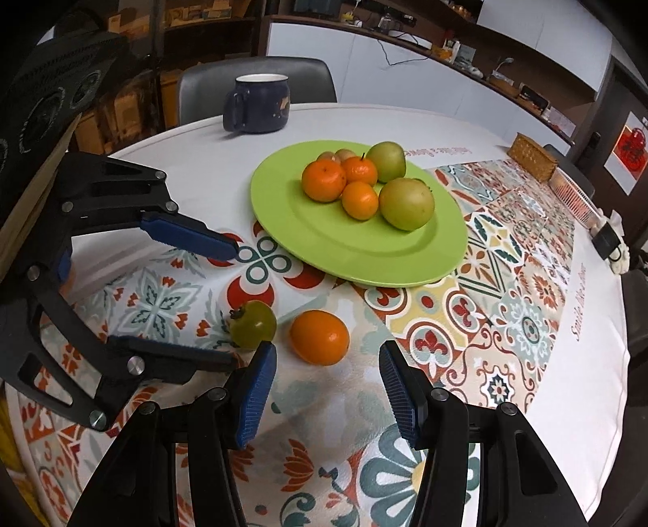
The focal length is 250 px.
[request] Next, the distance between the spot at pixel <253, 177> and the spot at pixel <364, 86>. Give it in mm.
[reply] 1144 millimetres
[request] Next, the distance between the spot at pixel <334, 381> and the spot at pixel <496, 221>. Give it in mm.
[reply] 318 millimetres
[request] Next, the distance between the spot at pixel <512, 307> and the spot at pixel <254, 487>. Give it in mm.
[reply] 269 millimetres
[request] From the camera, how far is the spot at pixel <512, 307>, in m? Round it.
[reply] 0.21 metres
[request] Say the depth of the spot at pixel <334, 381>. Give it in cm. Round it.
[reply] 14 centimetres
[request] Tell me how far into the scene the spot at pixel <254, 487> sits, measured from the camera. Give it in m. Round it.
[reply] 0.10 metres
